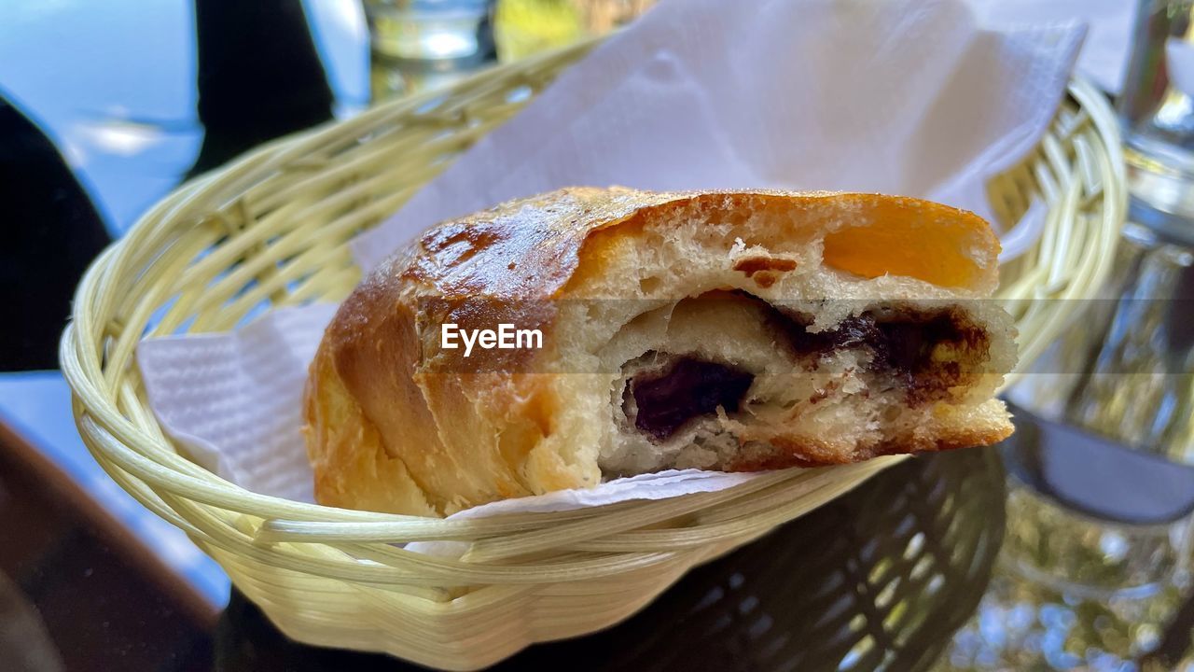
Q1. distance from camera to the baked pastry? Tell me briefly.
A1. The camera is 6.5 in from the baked pastry.

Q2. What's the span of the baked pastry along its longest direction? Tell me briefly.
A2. About 3.9 in.

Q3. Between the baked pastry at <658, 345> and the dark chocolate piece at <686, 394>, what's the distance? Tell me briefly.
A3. About 0.4 in apart.

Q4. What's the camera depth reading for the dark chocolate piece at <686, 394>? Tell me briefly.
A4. Its depth is about 6.6 in.

